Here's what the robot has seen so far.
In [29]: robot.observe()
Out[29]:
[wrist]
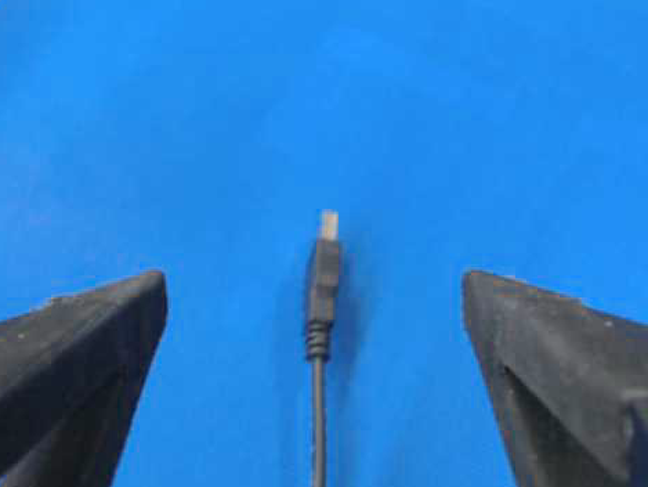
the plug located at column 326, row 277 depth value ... 25.3 cm
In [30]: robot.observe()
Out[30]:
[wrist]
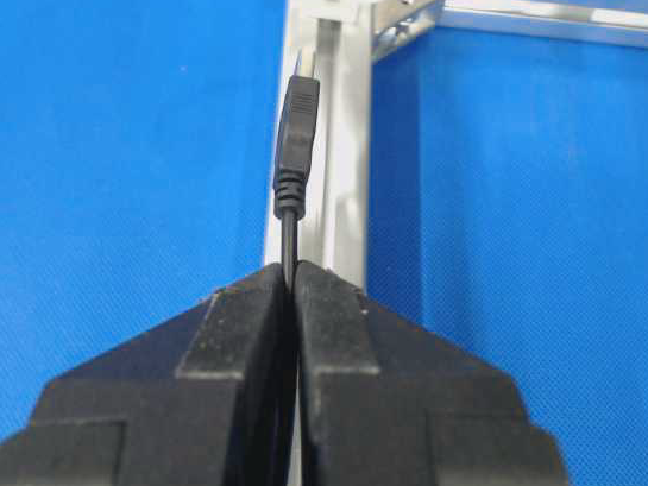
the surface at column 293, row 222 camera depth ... 14.7 cm
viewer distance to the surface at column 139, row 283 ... 24.1 cm
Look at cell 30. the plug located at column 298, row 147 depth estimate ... 15.3 cm
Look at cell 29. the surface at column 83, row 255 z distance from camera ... 26.0 cm
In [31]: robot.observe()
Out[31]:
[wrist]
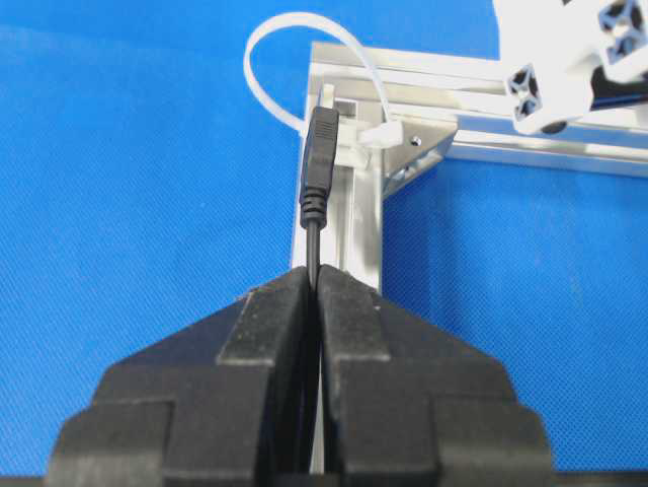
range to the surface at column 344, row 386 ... 8.9 cm
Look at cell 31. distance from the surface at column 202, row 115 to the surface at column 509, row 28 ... 16.1 cm
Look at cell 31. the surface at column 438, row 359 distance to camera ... 9.2 cm
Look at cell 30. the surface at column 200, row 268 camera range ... 24.5 cm
